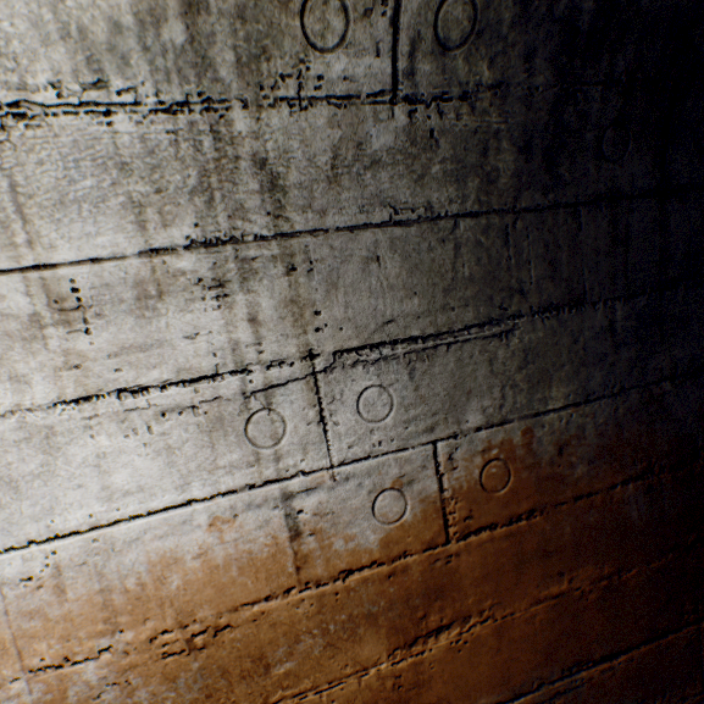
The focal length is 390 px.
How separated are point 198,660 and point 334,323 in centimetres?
103

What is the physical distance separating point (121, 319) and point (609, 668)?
6.72 ft

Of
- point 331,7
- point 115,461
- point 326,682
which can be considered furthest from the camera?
point 326,682

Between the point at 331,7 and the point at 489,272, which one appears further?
the point at 489,272

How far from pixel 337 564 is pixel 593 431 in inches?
38.7

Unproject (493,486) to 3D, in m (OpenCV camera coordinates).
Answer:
(0.47, 0.45, 1.28)

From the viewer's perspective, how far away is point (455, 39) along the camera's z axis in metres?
1.02

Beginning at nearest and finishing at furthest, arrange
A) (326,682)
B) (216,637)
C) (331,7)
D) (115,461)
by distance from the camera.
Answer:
1. (331,7)
2. (115,461)
3. (216,637)
4. (326,682)

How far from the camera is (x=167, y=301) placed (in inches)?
40.2

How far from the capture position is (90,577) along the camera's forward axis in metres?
1.01

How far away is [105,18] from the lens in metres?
0.82

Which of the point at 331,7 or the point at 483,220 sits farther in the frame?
the point at 483,220

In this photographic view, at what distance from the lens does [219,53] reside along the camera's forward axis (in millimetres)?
906

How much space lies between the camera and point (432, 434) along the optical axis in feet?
4.00

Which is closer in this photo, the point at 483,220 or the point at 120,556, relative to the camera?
the point at 120,556

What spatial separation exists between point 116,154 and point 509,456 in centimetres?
140

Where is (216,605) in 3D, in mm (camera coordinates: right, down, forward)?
(-381, 718, 1090)

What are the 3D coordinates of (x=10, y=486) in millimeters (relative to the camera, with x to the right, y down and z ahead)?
(-844, 333, 963)

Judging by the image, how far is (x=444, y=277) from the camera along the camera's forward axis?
1200mm

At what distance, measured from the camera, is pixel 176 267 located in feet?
3.34

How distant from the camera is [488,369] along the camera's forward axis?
1254mm

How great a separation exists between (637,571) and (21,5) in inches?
93.3

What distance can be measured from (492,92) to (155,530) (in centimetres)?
152
